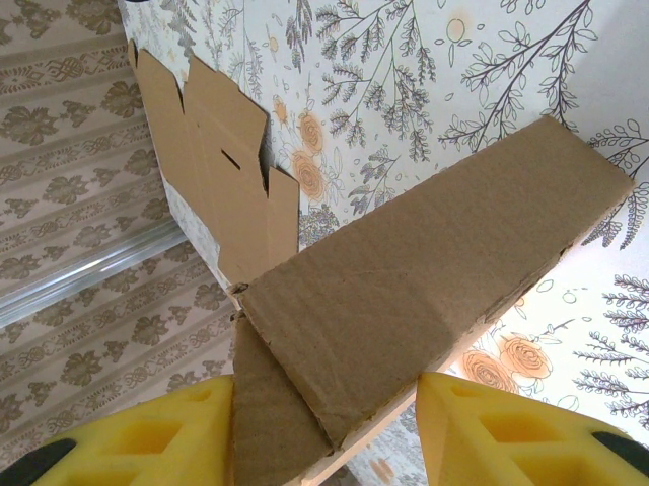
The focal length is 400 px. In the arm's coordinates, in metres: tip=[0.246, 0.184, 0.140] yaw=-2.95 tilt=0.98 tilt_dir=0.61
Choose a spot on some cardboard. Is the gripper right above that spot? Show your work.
Cardboard: at (406, 273)
Going straight down, the gripper lands at: (604, 188)
Gap right in the image ≈ -0.008 m
Gap up in the image ≈ 0.015 m (measured in the arm's xy plane; from this camera angle, the point appears below the landing spot)
Image right, in the arm's axes = (cos(yaw), sin(yaw)) = (cos(-2.95), sin(-2.95)) = (-0.982, -0.190)
Image up, in the arm's axes = (-sin(yaw), cos(yaw)) = (0.190, -0.982)
Move = gap right × image right + gap up × image up = -0.008 × (-0.982, -0.190) + 0.015 × (0.190, -0.982) = (0.011, -0.013) m
Goal = tip + move = (0.246, 0.184) + (0.011, -0.013) = (0.257, 0.171) m
Length of the move = √(0.011² + (-0.013)²) = 0.017 m
Lined up (within 0.02 m)? 0.017 < 0.02, so yes
